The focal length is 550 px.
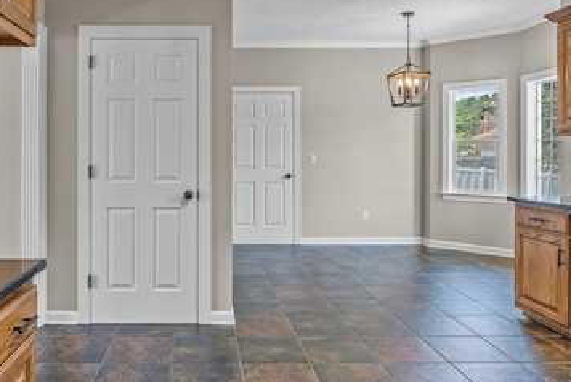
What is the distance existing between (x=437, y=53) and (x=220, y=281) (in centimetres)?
476

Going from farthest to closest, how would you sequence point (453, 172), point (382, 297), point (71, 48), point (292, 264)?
1. point (453, 172)
2. point (292, 264)
3. point (382, 297)
4. point (71, 48)

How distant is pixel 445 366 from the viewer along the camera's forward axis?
11.0ft

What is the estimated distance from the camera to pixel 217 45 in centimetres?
375

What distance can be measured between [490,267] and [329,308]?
8.31 feet

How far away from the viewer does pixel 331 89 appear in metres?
7.35

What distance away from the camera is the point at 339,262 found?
6.30 meters

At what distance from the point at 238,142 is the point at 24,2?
494 cm

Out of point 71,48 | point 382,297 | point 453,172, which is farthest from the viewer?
point 453,172

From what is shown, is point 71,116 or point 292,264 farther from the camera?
point 292,264

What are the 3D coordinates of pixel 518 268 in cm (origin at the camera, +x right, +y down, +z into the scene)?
(166, 56, 436)

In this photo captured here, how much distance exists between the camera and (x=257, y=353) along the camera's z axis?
3.38 m

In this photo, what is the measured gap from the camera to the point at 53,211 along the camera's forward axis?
364 cm

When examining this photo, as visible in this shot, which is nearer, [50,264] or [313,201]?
[50,264]

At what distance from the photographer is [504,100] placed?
6.80 m

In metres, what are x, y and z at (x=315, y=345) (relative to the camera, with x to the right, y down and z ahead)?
(0.17, 0.97, 3.58)

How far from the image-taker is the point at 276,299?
4680mm

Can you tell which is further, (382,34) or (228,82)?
(382,34)

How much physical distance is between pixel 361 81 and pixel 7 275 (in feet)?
21.0

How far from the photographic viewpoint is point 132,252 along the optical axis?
3743 mm

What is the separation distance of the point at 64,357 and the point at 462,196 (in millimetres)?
5302

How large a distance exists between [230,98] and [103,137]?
3.02 ft

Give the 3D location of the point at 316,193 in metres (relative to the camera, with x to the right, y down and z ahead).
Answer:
(0.38, 0.02, 7.37)
